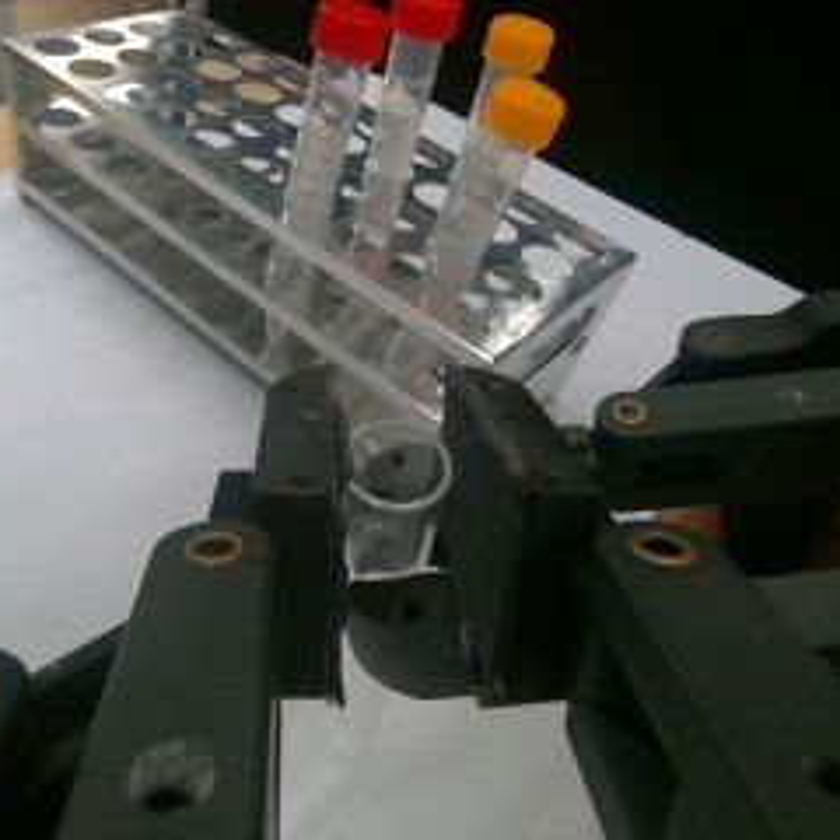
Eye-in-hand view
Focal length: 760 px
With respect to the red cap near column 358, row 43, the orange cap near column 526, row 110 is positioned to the right in the frame.
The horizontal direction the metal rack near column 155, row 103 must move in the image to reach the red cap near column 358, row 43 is right.
